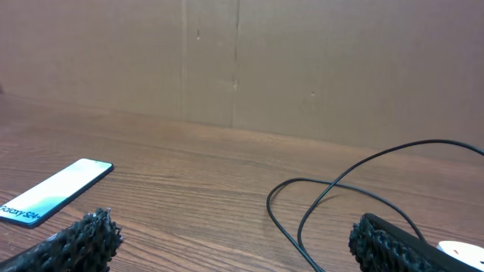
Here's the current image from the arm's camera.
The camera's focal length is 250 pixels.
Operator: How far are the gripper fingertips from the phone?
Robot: about 39.5 cm
